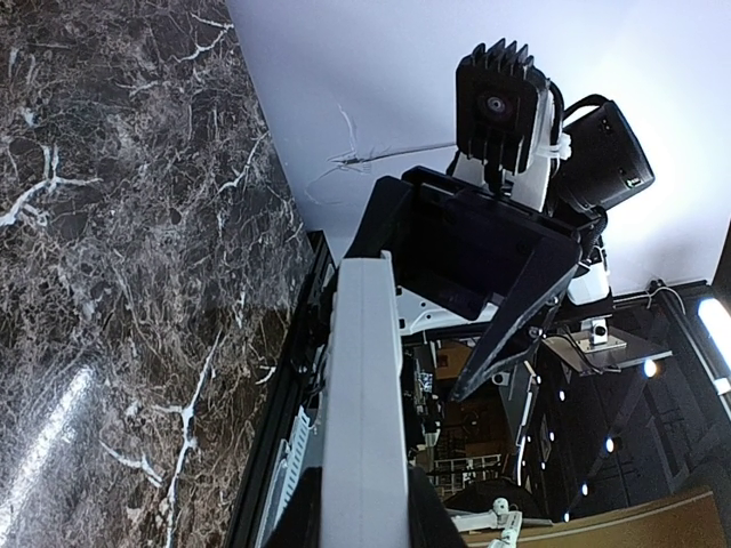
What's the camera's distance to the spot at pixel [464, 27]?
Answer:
The distance between the lens and the spot at pixel [464, 27] is 50.5 cm.
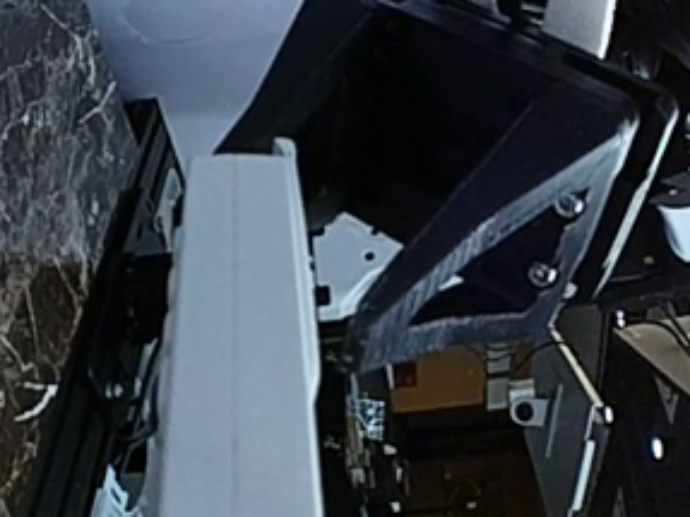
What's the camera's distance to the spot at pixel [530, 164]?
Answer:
The distance between the lens and the spot at pixel [530, 164] is 17.2 cm.
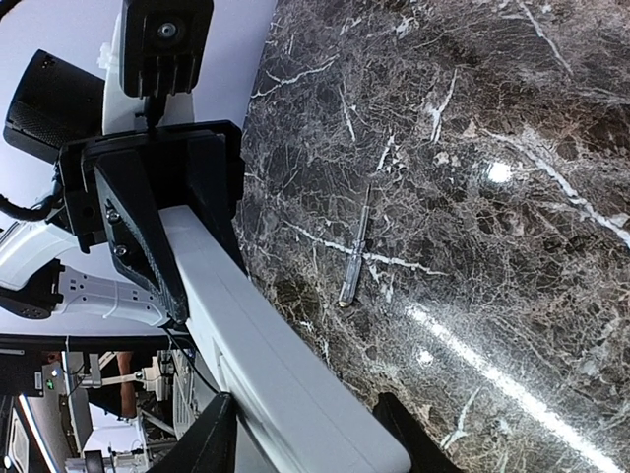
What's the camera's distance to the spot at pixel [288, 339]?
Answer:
The distance between the lens and the spot at pixel [288, 339] is 8.3 cm.
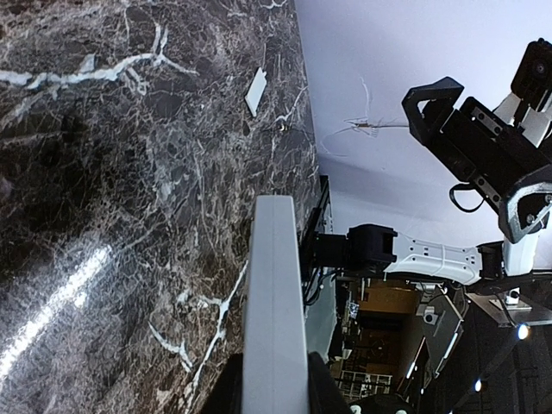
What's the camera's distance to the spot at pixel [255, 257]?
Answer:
The distance between the lens and the spot at pixel [255, 257] is 11.5 cm.
